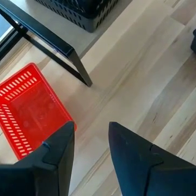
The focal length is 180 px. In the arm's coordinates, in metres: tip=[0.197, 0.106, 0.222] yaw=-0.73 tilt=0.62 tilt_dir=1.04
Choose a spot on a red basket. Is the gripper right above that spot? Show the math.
Red basket: pixel (28, 111)
Going straight down, the gripper lands at: (101, 141)
Offset right in the picture: about -0.152 m
Offset up in the picture: about 0.062 m
Picture right, in the arm's axes = (cos(yaw), sin(yaw)) = (cos(-0.73), sin(-0.73)) = (0.745, -0.667)
Picture up, in the arm's axes = (-sin(yaw), cos(yaw)) = (0.667, 0.745)
Move = offset right * picture right + offset up * picture up = -0.152 * (0.745, -0.667) + 0.062 * (0.667, 0.745) = (-0.072, 0.148) m
New position = tip + move = (0.197, 0.106) + (-0.072, 0.148) = (0.125, 0.254) m
Length of the move = sqrt((-0.072)^2 + 0.148^2) = 0.165 m
Lined up (within 0.02 m)? 0.165 >= 0.02, so no
